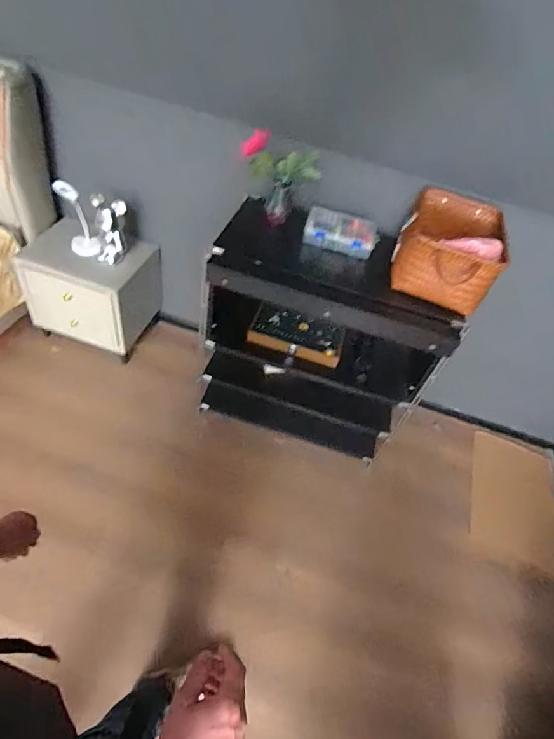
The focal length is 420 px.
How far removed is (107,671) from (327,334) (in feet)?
4.42

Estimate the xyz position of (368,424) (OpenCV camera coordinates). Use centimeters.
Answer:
(37.5, 22.6, 171.0)

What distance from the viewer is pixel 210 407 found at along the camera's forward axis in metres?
1.90

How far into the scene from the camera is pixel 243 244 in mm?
1455

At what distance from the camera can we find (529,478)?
1.89 metres

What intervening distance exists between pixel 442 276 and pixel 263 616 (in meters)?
1.25

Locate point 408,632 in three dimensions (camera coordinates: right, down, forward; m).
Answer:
(0.466, 0.933, 1.479)

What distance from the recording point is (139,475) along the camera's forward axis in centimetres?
172.0

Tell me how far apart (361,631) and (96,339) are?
165.5cm

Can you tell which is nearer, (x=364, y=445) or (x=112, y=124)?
(x=112, y=124)

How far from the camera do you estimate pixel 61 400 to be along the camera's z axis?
187.5 centimetres

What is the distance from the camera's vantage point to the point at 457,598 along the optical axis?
63.03 inches

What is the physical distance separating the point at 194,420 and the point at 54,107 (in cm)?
130.7

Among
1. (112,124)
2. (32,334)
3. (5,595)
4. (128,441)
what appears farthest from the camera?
(32,334)

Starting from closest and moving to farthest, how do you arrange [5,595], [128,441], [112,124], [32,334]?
[5,595] → [112,124] → [128,441] → [32,334]

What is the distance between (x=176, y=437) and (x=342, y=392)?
0.77 m

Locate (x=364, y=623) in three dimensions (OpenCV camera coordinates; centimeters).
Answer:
(30.2, 87.8, 144.0)

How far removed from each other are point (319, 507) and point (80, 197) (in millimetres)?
1583

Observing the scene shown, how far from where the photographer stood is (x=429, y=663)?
4.545ft

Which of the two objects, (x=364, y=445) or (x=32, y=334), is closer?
(x=364, y=445)

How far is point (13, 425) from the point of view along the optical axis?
5.654ft

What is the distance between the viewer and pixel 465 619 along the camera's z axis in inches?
59.97

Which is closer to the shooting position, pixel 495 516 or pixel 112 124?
pixel 112 124
